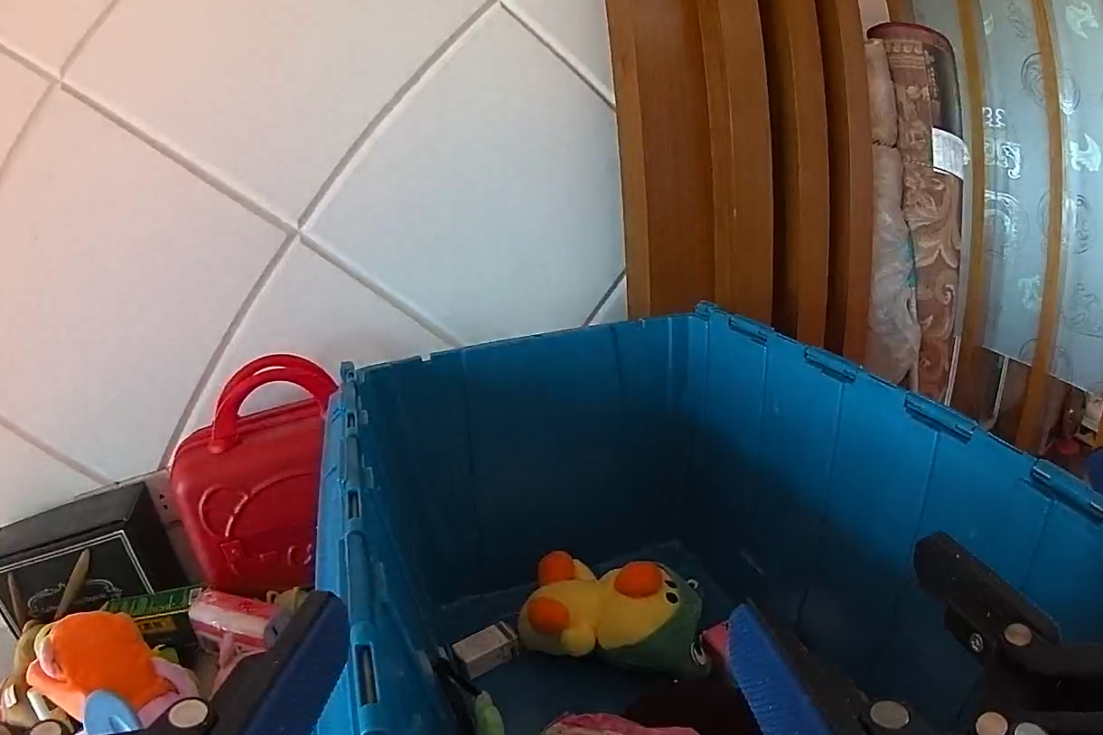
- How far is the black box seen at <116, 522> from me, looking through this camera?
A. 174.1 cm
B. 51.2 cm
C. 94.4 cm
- B. 51.2 cm
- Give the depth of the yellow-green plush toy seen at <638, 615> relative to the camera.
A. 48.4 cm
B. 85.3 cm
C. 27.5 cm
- A. 48.4 cm
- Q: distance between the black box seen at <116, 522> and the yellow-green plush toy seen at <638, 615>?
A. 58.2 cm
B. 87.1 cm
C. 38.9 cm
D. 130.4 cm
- A. 58.2 cm
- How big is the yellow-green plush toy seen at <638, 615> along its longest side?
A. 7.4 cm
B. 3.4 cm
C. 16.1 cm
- C. 16.1 cm
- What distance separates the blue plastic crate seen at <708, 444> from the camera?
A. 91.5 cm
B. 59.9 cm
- B. 59.9 cm
